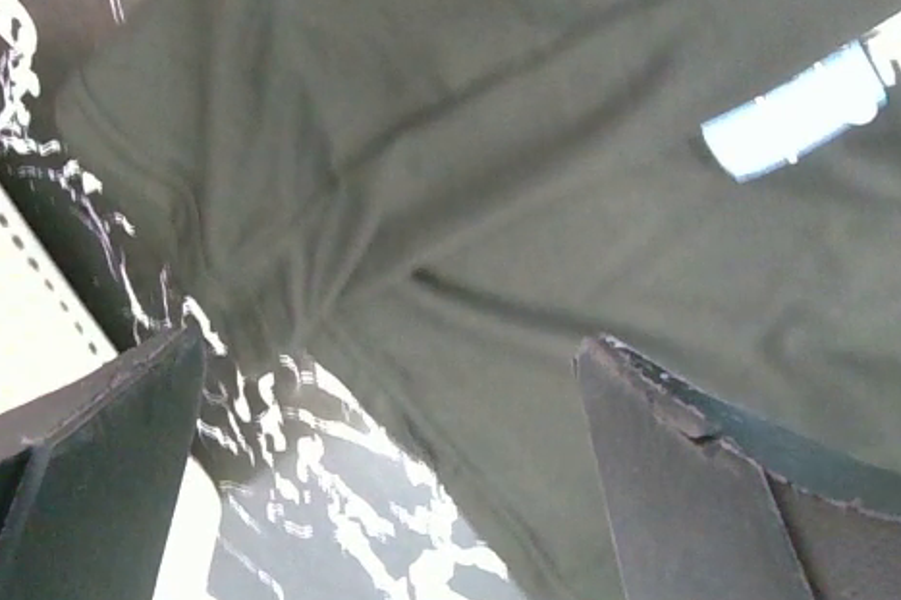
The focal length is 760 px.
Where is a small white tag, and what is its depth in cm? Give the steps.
Pixel: (770, 132)
Edge pixels: (780, 86), (813, 147)
Span in the image = √((813 - 780)² + (147 - 86)²) = 69 px
Real span ≈ 2.1 cm
Distance from the camera = focal length × real span / span in the image = 760 × 2.1 / 69 = 23.1 cm
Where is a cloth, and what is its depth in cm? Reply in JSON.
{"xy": [398, 122], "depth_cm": 26.0}
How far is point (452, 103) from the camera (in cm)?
25.2
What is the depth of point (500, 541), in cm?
32.1
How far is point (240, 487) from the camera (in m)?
0.351
